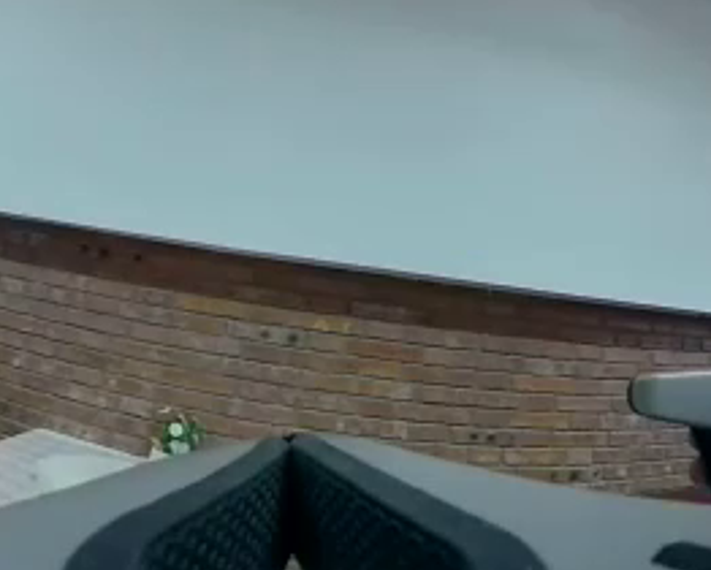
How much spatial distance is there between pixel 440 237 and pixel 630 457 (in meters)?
1.124

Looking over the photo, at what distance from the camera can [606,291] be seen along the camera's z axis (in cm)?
131.7

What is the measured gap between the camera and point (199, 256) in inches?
48.67

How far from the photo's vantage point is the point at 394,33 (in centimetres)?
130.2

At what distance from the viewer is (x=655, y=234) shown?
1.386m

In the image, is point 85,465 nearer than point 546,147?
Yes

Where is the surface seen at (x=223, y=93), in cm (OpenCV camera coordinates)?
(-40.5, -61.0, 116.9)

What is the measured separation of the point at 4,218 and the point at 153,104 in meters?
0.709

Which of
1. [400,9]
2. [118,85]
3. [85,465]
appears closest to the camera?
[85,465]

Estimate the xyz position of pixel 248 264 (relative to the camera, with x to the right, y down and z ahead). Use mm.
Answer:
(-335, -62, 1260)

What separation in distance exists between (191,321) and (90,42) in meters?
1.075

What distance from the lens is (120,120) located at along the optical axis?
110.2 centimetres

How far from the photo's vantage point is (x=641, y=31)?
152.6 cm

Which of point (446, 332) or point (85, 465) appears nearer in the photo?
point (85, 465)

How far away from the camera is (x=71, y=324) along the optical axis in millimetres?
1136

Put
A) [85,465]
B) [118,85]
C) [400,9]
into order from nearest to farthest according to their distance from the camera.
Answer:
[85,465], [118,85], [400,9]

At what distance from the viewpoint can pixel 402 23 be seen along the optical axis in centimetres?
131.4

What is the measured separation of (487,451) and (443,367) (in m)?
0.318

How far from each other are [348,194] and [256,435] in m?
0.782

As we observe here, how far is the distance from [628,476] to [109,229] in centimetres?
198.4

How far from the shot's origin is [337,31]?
1.267 m

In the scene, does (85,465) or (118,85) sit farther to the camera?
(118,85)

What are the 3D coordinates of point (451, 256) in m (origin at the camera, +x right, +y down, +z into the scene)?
(0.287, -0.082, 1.228)
